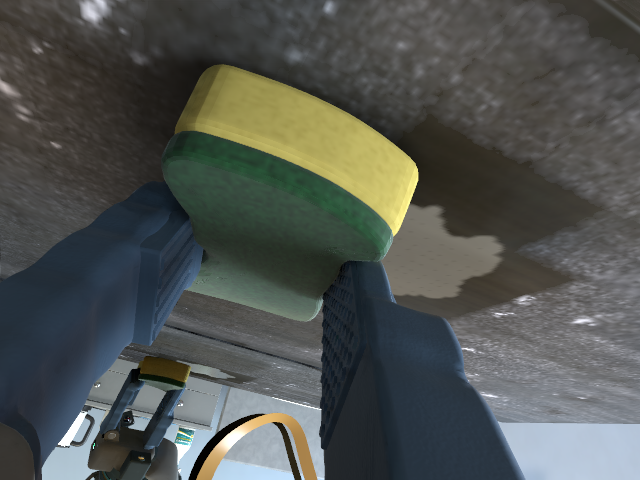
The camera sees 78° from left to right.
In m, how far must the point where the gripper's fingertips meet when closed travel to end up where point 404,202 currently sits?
0.046

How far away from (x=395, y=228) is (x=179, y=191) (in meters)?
0.055

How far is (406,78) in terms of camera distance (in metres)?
0.096

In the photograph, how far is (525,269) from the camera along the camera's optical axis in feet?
0.542

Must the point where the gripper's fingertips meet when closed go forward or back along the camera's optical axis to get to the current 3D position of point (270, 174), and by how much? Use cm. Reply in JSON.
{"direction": "back", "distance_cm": 5.6}

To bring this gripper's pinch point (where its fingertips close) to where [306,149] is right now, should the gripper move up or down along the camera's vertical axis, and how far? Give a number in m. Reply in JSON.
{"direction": "up", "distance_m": 0.029}

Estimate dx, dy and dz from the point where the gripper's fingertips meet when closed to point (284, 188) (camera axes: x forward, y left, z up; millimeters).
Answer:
(-55, 12, 19)

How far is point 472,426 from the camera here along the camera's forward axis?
61 mm

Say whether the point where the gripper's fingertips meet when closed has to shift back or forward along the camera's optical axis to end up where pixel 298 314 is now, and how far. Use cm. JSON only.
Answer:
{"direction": "forward", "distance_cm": 2.3}

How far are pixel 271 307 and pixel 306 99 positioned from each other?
0.306 ft

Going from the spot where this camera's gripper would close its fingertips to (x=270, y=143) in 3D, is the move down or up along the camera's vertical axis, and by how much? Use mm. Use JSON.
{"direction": "up", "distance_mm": 29}

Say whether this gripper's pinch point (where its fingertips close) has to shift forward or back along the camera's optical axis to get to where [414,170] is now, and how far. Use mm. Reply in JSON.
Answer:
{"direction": "back", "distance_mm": 34}

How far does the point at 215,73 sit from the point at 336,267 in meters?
0.060

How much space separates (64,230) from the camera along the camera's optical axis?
0.220m

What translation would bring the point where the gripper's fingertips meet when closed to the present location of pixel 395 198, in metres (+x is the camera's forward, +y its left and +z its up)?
(-0.042, -0.015, 0.018)

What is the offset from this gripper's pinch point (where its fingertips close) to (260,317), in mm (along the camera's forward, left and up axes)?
(154, 49, -51)

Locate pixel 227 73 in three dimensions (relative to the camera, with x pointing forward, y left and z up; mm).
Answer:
(98, 23, 41)

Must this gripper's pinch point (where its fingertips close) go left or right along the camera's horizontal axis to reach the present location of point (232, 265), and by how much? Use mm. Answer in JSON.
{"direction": "left", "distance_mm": 34}

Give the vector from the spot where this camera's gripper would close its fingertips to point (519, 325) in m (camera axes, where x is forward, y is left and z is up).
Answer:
(0.075, -0.105, -0.040)

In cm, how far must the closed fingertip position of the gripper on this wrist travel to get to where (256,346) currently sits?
27.0
